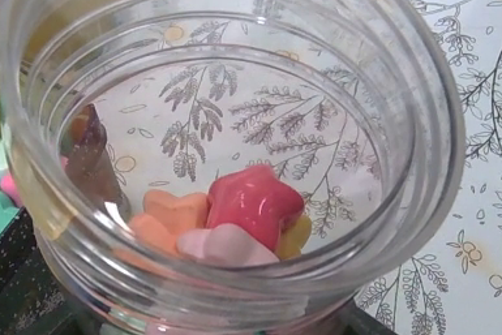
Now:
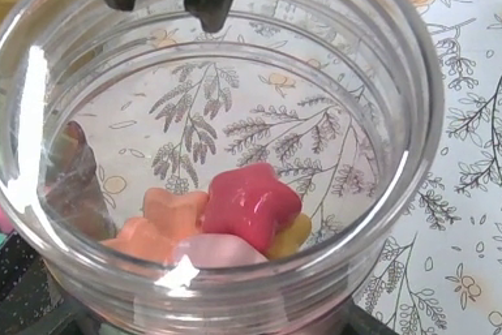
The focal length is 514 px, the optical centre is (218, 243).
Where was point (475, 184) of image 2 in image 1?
[475, 155]
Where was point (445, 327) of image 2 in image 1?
[446, 290]
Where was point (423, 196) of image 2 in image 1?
hidden
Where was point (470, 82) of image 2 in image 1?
[470, 58]
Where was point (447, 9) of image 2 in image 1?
out of view
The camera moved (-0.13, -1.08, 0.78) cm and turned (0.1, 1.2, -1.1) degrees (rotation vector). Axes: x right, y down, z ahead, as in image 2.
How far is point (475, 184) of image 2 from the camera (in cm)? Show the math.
In image 1: (475, 155)
Lens distortion: small
Without the rotation = (475, 155) rotated by (-0.1, -1.2, 1.1) degrees = (463, 162)
Disparity in y = 162 - 184 = -22 px
Pixels from centre = 162 - 243 = -81 px
Depth = (focal length * move down - pixels from centre * move ahead) / disparity = (514 * (-1.08) - (-81) * 0.78) / (-22) = (-555.12 - (-63.18)) / (-22) = -491.94 / (-22) = 22.4 cm
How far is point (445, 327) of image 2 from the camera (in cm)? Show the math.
In image 1: (446, 290)
Lens distortion: small
Without the rotation = (446, 290) rotated by (-0.1, -1.2, 1.1) degrees = (432, 295)
Disparity in y = 295 - 327 = -32 px
Pixels from centre = 295 - 243 = 52 px
Depth = (focal length * move down - pixels from centre * move ahead) / disparity = (514 * (-1.08) - 52 * 0.78) / (-32) = (-555.12 - 40.56) / (-32) = -595.68 / (-32) = 18.6 cm
